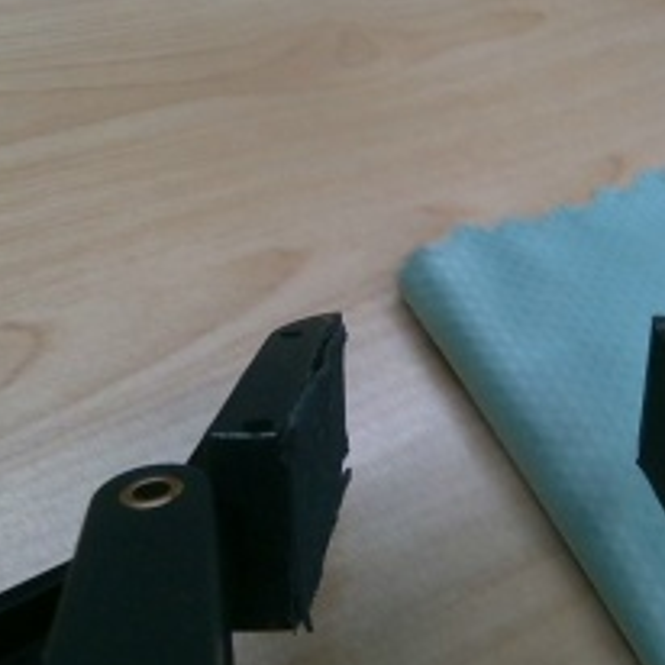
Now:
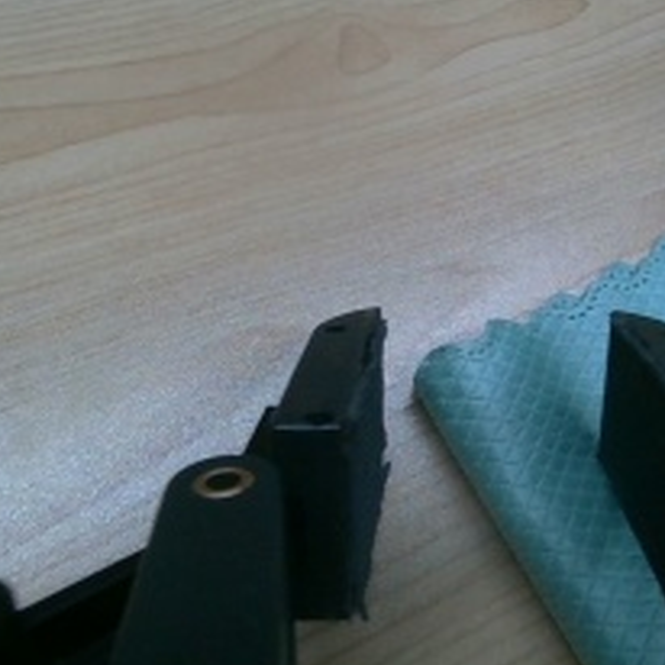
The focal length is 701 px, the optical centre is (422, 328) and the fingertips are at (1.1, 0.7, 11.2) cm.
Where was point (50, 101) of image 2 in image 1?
[105, 83]
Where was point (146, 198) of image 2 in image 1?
[184, 154]
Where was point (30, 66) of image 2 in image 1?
[89, 57]
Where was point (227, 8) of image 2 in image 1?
[247, 16]
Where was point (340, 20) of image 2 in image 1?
[339, 27]
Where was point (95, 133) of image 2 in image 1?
[142, 107]
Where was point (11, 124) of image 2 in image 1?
[74, 99]
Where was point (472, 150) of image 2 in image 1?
[448, 124]
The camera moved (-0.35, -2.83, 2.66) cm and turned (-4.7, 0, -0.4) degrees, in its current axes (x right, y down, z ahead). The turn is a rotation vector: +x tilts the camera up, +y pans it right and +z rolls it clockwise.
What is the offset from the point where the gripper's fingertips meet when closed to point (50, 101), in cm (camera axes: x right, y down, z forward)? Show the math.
In image 1: (105, 83)
Lens distortion: small
With the camera's turn undone = (105, 83) rotated by (4.7, 0, 0.4) degrees = (96, 14)
Shift in y = 14 - 101 = -87 px
Pixels from centre = 14 - 328 = -314 px
Depth = (focal length · move down - pixels from centre · move ahead) / shift = (701 · (-2.83) - (-314) · 2.66) / (-87) = (-1983.83 - (-835.24)) / (-87) = -1148.59 / (-87) = 13.2 cm
Right of the camera = (x - centre x) · depth / focal length = (50 - 422) · 13.2 / 701 = -7.0 cm
Down from the camera = (y - centre y) · depth / focal length = (101 - 328) · 13.2 / 701 = -4.3 cm
From the fingertips = (right, down, depth) - fingertips = (-7.0, -4.3, 13.2) - (1.1, 0.7, 11.2) = (-8.1, -5.0, 2.0) cm
Is that point where the fingertips would close? no
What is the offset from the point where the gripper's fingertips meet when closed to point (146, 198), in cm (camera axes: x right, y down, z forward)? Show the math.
In image 1: (184, 154)
Lens distortion: small
With the camera's turn undone = (184, 154) rotated by (4.7, 0, 0.4) degrees = (180, 90)
Shift in y = 90 - 198 = -108 px
Pixels from centre = 90 - 328 = -238 px
Depth = (focal length · move down - pixels from centre · move ahead) / shift = (701 · (-2.83) - (-238) · 2.66) / (-108) = (-1983.83 - (-633.08)) / (-108) = -1350.75 / (-108) = 12.5 cm
Right of the camera = (x - centre x) · depth / focal length = (146 - 422) · 12.5 / 701 = -4.9 cm
Down from the camera = (y - centre y) · depth / focal length = (198 - 328) · 12.5 / 701 = -2.3 cm
From the fingertips = (right, down, depth) - fingertips = (-4.9, -2.3, 12.5) - (1.1, 0.7, 11.2) = (-6.0, -3.0, 1.3) cm
Is that point where the fingertips would close? no
